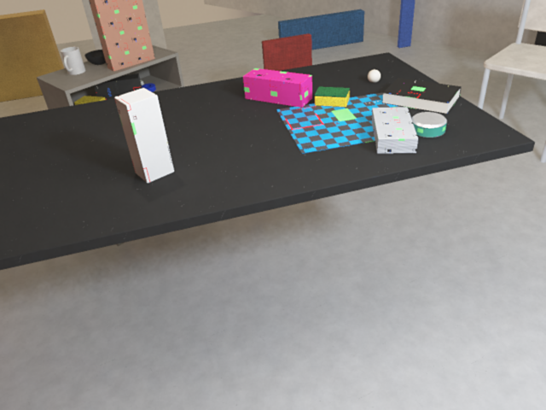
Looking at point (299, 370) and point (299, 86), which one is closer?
point (299, 86)

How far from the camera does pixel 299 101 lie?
1364 mm

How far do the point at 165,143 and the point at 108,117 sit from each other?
1.438ft

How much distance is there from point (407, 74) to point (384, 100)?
0.24m

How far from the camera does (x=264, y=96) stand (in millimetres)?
1416

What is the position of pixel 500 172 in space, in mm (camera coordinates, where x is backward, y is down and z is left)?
(-2434, -171, -1180)

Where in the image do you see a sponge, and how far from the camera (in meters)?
[332, 96], 1.343 meters

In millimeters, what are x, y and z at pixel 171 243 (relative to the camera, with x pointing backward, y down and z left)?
(-2151, 174, 464)

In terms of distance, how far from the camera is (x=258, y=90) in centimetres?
141.2

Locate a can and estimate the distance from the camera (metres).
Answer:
(429, 125), 1.150 metres

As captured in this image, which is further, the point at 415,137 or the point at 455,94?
the point at 455,94

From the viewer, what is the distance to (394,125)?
1151 millimetres

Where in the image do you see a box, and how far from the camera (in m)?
(393, 131), 1.129 m

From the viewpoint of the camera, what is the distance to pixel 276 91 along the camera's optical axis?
1384 mm

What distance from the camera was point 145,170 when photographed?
1.07 metres

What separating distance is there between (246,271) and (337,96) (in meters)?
0.91

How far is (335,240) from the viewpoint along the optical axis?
2.08m

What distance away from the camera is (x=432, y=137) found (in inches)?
45.76

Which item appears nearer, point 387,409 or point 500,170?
point 387,409

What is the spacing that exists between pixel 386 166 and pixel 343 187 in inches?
4.84
